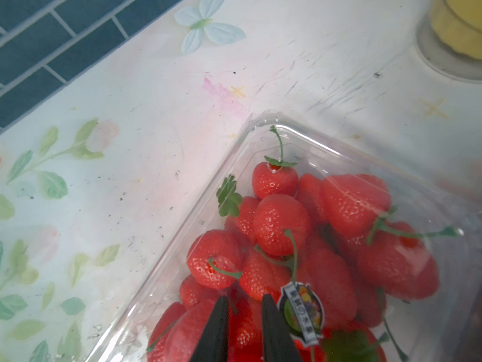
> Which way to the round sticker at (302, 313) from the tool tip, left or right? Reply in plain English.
For alignment with the round sticker at (302, 313), the direction of travel is right.
